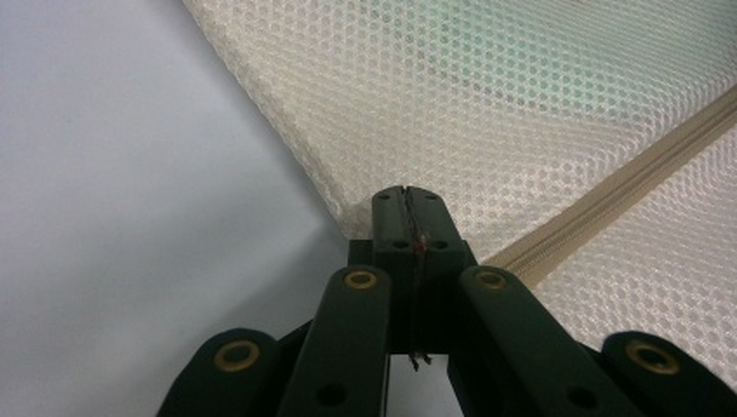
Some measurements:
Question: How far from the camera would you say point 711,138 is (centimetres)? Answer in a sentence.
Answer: The distance from the camera to point 711,138 is 15.6 cm.

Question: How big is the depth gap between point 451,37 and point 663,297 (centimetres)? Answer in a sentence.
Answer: Relative to the camera, point 451,37 is deeper than point 663,297 by 3.4 cm.

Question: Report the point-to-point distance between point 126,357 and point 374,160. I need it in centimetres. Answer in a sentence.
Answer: The distance from point 126,357 to point 374,160 is 8.9 cm.

